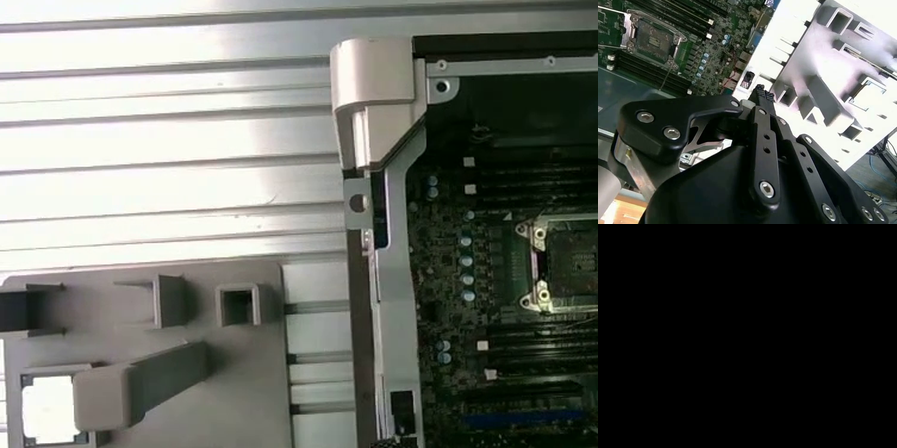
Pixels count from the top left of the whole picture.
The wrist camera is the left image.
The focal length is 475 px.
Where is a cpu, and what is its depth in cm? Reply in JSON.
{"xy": [47, 410], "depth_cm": 34.9}
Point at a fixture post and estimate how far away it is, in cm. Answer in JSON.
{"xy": [144, 384], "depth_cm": 25.1}
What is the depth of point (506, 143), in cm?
35.7
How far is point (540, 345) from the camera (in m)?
0.36
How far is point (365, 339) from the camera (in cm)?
35.9
